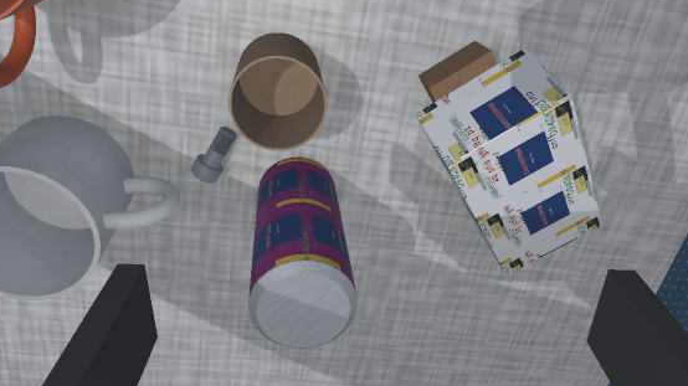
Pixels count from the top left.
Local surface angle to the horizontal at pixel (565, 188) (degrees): 19
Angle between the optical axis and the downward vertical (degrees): 27
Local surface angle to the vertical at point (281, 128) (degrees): 0
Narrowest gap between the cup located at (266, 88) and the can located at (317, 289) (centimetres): 2.9
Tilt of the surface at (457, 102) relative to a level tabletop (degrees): 71
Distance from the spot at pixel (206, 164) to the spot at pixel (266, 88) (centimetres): 6.2
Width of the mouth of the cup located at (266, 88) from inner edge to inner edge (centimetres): 4.8
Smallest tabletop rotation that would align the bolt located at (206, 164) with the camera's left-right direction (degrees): 56
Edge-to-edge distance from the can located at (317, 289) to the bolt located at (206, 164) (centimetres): 2.5
